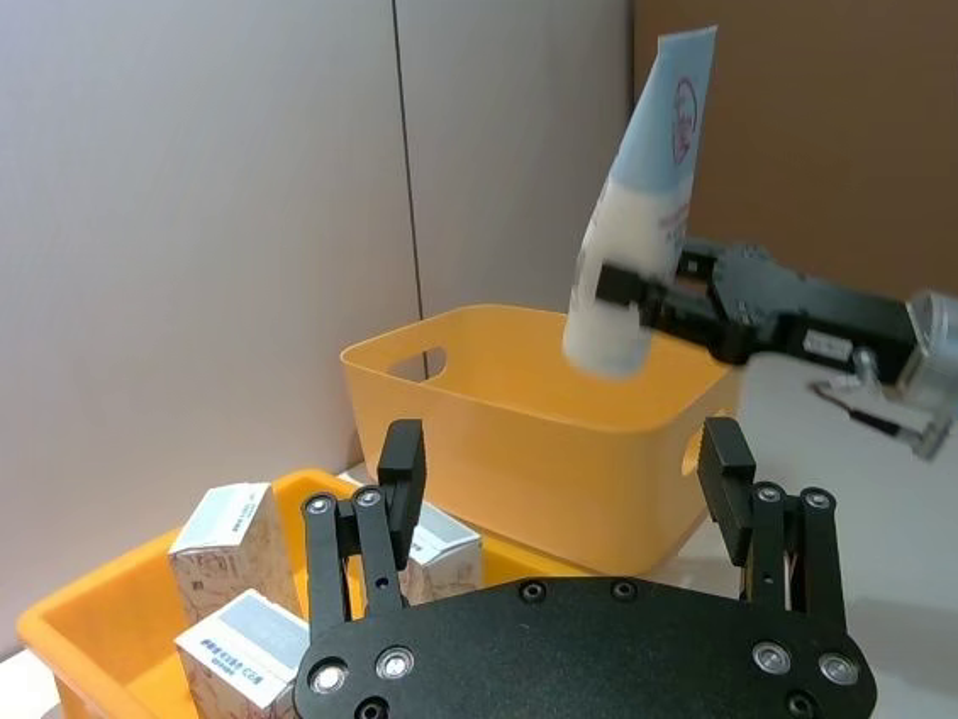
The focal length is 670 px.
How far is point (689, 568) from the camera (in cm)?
45.7
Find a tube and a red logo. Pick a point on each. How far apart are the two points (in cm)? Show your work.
Tube: at (634, 231), depth ≈ 30.8 cm
Red logo: at (684, 124), depth ≈ 29.4 cm
Difference across the image ≈ 5.0 cm
Depth difference = 30.8 - 29.4 = 1.4 cm
Distance = sqrt(difference across the image^2 + depth difference^2) = sqrt(5.0^2 + 1.4^2) = 5.2 cm
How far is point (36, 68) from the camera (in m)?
0.373
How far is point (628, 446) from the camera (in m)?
0.404
